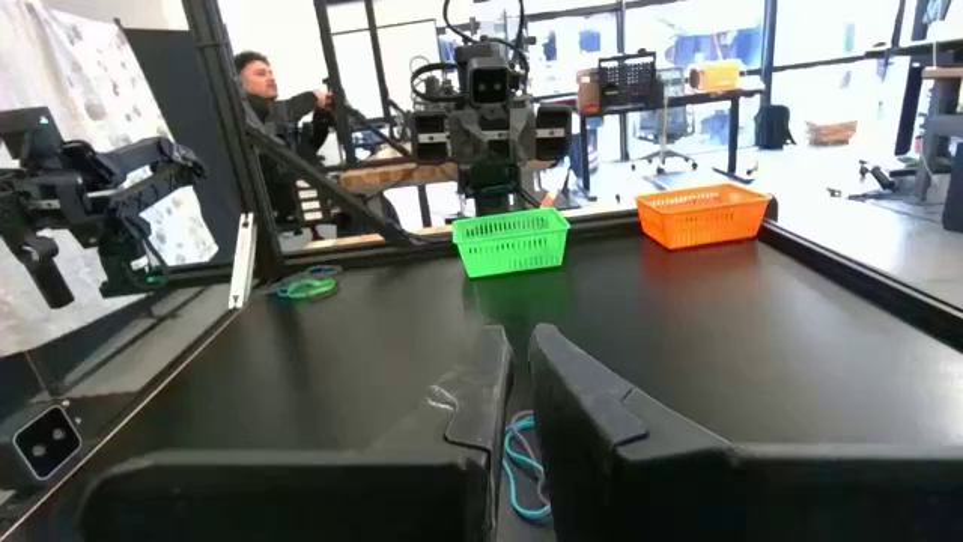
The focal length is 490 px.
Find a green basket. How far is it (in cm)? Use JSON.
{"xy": [509, 243], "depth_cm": 63.5}
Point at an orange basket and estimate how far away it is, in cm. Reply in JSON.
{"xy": [707, 216], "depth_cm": 64.1}
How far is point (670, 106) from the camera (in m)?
2.92
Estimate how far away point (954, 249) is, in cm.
202.2
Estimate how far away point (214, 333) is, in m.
0.57
